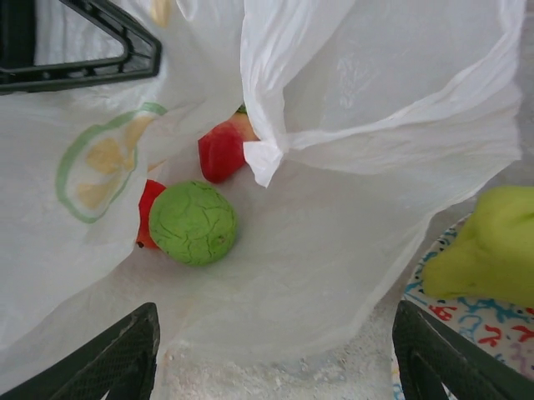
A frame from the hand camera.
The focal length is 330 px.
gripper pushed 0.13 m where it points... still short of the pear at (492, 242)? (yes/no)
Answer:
no
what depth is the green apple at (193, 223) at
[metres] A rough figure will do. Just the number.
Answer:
0.24
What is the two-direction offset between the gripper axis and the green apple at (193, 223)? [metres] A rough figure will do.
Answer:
left 0.06 / down 0.05
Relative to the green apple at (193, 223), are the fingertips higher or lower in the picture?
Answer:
lower
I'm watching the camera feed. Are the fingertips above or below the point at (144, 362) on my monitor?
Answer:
above
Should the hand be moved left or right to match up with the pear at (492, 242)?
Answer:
right
